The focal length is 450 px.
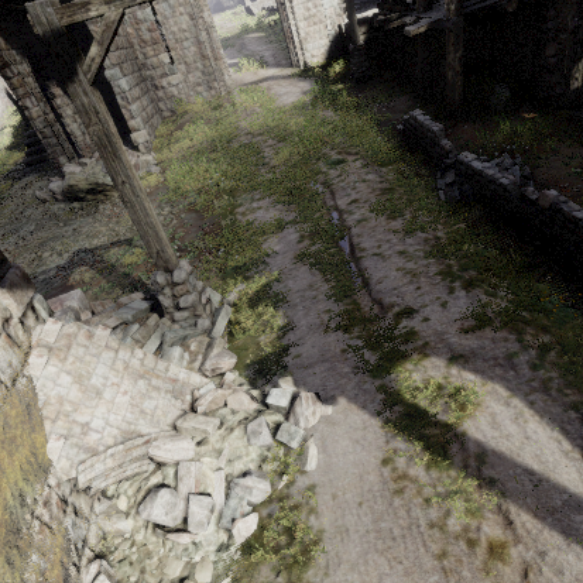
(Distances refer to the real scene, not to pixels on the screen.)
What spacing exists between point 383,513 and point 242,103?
18391 millimetres

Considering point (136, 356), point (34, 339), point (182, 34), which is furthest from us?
point (182, 34)

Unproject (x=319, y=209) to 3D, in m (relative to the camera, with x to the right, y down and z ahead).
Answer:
(0.66, -1.79, 10.25)

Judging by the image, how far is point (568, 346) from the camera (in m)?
5.37

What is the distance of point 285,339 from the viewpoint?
6885 millimetres

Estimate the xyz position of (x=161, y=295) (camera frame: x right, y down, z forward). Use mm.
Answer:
(-2050, 96, 7346)

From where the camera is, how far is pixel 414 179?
10.1 m

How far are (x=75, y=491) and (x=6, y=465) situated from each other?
3.60 ft

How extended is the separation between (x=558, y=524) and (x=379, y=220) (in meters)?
6.42

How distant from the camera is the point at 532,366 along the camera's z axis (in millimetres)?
5182

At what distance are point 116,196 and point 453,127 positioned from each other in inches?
408

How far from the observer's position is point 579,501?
3.84 metres

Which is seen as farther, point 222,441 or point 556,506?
point 222,441

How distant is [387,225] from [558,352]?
433cm

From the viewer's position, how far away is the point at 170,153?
1649 cm

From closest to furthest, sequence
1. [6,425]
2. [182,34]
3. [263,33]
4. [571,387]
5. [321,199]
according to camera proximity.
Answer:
[6,425] → [571,387] → [321,199] → [182,34] → [263,33]

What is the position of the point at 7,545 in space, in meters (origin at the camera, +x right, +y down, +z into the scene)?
(-2.36, 2.13, 3.74)

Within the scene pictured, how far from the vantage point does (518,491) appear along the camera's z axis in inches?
160

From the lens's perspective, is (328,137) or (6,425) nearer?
(6,425)

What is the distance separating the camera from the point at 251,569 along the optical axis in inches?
169

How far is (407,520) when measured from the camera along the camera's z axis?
4140 mm

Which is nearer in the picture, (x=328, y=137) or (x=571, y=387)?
(x=571, y=387)

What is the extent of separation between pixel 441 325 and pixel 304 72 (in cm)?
1779
